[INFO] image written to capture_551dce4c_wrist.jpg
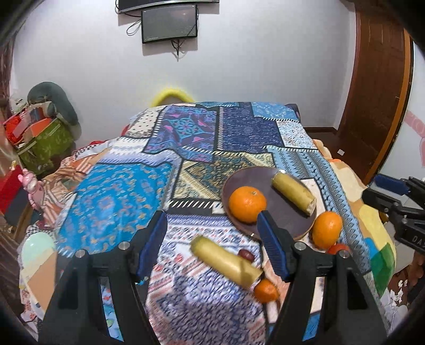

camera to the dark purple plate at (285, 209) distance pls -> 11.3 inches
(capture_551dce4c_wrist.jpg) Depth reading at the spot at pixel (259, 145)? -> 18.2 inches
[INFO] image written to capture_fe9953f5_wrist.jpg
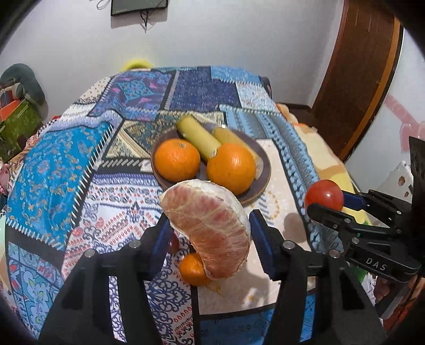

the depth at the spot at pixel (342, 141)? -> 58.7 inches
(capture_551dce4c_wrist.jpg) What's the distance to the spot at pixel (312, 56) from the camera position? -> 43.2 inches
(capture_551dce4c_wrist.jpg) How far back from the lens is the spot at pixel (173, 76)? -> 42.2 inches
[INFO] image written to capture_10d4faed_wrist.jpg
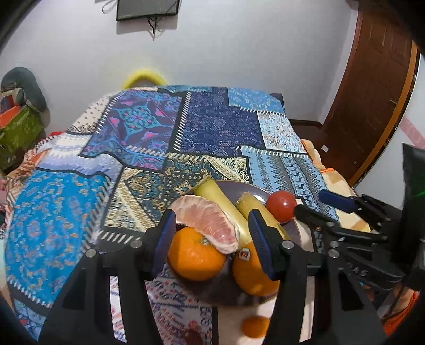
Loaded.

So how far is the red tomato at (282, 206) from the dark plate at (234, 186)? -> 3.3 inches
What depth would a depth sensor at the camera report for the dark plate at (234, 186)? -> 10.2 inches
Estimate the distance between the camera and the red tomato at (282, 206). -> 8.2 inches
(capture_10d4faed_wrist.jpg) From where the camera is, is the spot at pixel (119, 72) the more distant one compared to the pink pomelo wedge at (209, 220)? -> yes
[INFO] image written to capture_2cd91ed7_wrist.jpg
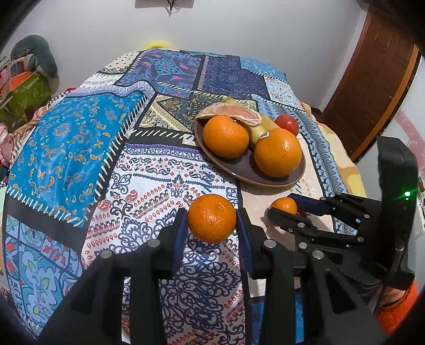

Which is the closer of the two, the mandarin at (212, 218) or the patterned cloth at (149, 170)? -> the mandarin
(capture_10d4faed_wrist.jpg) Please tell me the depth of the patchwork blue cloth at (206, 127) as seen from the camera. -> 15.2 inches
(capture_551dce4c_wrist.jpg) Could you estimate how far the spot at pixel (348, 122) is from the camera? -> 58.9 inches
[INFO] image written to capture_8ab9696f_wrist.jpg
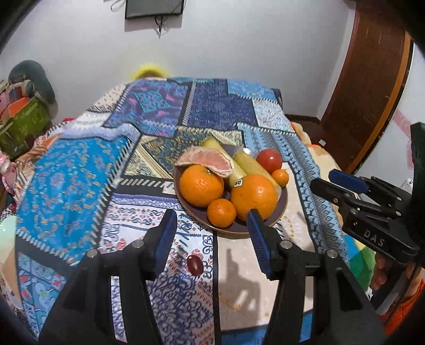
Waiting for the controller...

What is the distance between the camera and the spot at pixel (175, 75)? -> 42.9 inches
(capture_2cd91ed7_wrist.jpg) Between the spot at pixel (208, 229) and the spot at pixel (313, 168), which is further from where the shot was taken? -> the spot at pixel (313, 168)
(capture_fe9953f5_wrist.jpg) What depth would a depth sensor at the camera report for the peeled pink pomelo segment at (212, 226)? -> 3.9 inches
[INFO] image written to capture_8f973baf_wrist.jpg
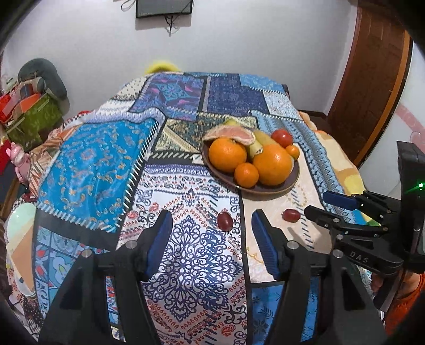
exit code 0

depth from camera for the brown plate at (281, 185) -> 10.1 inches
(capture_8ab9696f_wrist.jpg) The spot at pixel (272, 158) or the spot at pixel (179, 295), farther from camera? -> the spot at pixel (272, 158)
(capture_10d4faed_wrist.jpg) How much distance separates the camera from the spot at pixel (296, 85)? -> 52.2 inches
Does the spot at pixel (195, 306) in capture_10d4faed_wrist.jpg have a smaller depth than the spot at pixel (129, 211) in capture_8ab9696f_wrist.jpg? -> yes
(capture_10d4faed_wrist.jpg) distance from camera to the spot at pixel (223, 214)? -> 6.7 inches
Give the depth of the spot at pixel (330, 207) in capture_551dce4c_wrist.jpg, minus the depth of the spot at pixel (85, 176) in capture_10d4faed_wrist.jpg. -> 2.6 inches
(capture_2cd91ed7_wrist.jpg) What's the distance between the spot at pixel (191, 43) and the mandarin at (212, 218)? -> 51.4 inches
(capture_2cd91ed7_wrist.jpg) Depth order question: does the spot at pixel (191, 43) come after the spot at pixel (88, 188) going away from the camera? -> yes
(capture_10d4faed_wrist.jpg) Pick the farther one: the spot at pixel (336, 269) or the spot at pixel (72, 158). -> the spot at pixel (72, 158)
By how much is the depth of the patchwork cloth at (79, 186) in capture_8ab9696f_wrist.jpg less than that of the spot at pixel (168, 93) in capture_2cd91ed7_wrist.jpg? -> 4.5 inches
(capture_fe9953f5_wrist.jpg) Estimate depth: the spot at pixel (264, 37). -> 40.8 inches
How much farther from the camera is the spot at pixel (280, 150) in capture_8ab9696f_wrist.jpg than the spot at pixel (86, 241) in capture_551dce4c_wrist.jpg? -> 6.6 inches
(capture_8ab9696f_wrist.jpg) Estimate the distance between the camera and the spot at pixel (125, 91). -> 15.5 inches
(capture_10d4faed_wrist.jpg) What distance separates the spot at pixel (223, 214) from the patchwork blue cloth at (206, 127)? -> 10.4 inches
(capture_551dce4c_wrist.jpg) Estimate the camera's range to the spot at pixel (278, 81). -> 49.5 inches
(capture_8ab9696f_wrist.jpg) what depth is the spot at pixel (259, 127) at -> 17.1 inches
